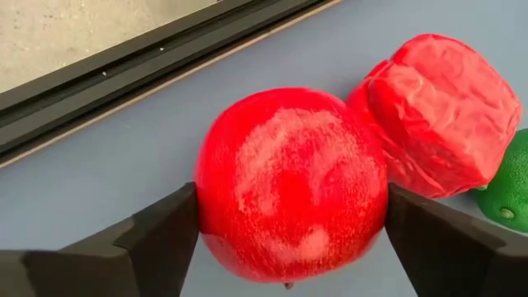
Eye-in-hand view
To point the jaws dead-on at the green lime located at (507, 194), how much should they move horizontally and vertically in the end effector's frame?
137 mm right / 24 mm down

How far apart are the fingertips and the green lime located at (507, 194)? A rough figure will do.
Approx. 147 mm

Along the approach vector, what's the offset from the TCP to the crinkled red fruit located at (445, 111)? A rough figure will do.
Approx. 22 mm

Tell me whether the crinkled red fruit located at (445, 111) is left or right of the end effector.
Right

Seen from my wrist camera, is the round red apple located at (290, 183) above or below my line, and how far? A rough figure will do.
16 mm up

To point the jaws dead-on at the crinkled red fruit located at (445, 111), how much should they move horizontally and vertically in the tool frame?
71 mm right / 31 mm up

